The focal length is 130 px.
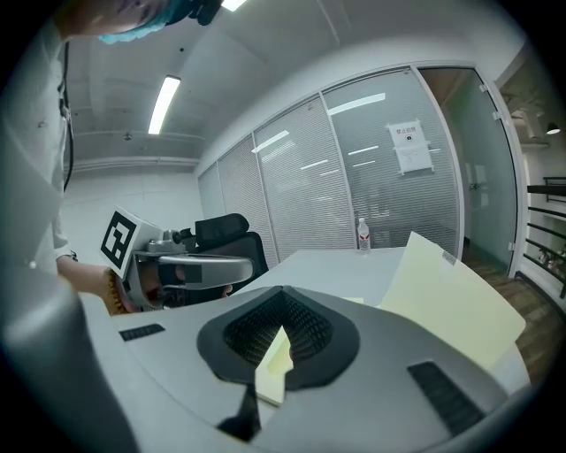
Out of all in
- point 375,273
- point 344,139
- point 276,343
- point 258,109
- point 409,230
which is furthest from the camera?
point 258,109

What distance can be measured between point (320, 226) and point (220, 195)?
197.1 cm

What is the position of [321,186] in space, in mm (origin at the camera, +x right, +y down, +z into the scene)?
(387, -402, 1361)

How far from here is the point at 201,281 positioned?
12.4 cm

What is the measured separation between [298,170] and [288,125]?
0.60m

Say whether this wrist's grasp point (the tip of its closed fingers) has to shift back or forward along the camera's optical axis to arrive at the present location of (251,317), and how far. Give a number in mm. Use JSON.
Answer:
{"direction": "back", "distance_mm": 36}

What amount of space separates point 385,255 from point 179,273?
87.4 centimetres

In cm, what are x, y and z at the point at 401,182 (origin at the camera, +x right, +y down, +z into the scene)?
(102.1, -36.6, 93.3)

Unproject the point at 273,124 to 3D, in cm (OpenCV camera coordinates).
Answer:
(-14.7, -132.3, 153.2)

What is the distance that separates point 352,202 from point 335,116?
0.91m

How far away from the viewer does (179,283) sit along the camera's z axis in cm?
12.1

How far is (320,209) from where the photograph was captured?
1413mm

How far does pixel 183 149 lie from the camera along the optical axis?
100.26 inches

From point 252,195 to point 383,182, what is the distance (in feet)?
5.39

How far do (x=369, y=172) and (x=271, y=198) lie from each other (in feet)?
3.85

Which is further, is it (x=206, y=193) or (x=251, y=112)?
(x=206, y=193)

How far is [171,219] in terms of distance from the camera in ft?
8.02

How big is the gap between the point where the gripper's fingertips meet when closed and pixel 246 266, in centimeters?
5.8

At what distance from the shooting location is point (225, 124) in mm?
2032

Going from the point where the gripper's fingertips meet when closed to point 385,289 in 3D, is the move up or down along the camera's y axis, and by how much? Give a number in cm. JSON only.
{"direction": "down", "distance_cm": 18.7}

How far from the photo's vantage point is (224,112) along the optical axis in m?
1.99

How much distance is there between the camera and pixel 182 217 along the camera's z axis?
2635mm

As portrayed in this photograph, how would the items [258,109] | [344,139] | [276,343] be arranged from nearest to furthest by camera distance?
[276,343], [344,139], [258,109]

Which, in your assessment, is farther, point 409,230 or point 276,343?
point 409,230

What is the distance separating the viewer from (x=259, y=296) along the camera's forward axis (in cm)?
9.0

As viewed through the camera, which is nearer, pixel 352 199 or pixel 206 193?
pixel 352 199

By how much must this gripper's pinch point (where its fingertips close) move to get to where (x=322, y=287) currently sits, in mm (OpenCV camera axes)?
(164, 215, 415)
